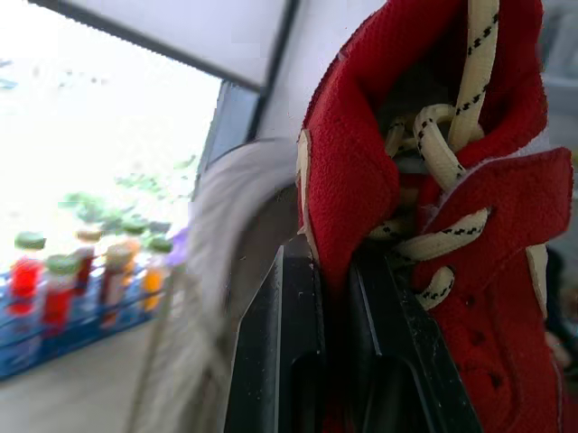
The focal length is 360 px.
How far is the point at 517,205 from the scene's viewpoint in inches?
2.89

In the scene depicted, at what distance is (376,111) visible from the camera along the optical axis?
0.08 meters

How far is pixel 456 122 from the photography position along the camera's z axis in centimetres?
7.8

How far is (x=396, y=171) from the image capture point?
71 millimetres

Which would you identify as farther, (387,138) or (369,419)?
(387,138)

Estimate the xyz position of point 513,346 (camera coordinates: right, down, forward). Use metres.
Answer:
(0.055, 0.032, 0.086)

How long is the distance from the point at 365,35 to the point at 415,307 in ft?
0.19

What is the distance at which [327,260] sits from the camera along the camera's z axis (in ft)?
0.24

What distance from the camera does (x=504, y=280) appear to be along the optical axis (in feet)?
0.27

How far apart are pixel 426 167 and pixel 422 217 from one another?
0.037ft

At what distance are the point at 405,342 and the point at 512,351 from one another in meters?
0.04

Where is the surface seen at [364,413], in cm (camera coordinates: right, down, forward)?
(1.3, 3.6, 6.4)

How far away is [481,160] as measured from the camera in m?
0.07

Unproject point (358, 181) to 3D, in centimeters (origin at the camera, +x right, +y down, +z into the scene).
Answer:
(1.3, -0.7, 7.0)

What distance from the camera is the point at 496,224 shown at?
74mm

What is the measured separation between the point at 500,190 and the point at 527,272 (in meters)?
0.02

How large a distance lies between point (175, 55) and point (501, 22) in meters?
0.90

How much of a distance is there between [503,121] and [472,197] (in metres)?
0.02

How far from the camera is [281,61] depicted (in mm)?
1101
